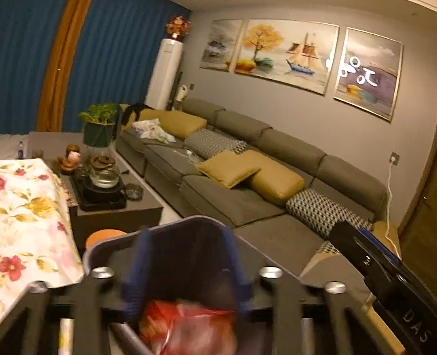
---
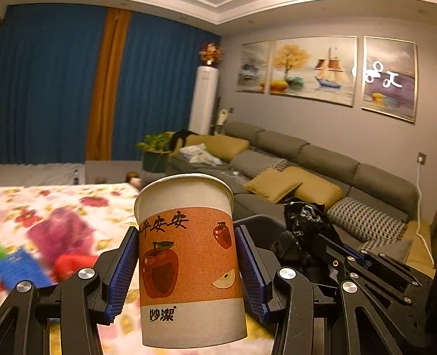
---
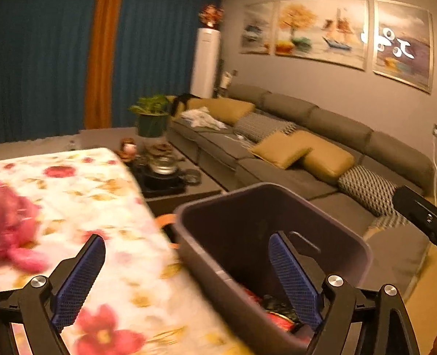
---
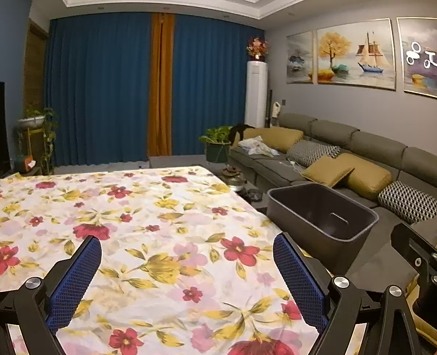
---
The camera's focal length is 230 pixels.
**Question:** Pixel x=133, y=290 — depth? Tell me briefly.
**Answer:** Pixel x=133, y=290 appears at a camera distance of 0.3 m.

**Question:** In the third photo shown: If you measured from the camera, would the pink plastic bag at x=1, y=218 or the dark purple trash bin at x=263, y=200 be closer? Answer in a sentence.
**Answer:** The pink plastic bag at x=1, y=218 and the dark purple trash bin at x=263, y=200 differ in depth, and the closer of them is the pink plastic bag.

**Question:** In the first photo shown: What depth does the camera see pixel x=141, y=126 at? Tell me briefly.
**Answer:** Pixel x=141, y=126 is at a depth of 2.3 m.

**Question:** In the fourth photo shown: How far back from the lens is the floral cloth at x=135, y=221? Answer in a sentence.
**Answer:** Measured from the camera, the floral cloth at x=135, y=221 is 0.4 m away.

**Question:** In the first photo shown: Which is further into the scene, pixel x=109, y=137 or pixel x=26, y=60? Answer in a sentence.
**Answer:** Ranking pixel x=109, y=137 and pixel x=26, y=60 by depth, the farther comes out as pixel x=26, y=60.

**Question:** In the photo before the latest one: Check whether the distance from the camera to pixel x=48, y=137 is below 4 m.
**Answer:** Yes.

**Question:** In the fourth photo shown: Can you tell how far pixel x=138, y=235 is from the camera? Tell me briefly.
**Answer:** From the lens, pixel x=138, y=235 is about 0.4 m away.

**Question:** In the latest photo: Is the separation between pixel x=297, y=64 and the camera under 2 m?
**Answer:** No.

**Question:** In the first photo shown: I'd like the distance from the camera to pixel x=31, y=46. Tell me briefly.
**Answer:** Pixel x=31, y=46 lies at roughly 1.7 m from the camera.

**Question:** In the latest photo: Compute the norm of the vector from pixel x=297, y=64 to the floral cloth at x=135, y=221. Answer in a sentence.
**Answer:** The Euclidean distance from pixel x=297, y=64 to the floral cloth at x=135, y=221 measures 3.3 m.

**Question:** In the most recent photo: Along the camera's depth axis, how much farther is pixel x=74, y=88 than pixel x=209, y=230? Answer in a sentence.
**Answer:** The depth of pixel x=74, y=88 exceeds that of pixel x=209, y=230 by 2.1 m.

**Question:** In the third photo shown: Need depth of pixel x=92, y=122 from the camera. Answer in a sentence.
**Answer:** From the look of it, pixel x=92, y=122 is 2.7 m from the camera.

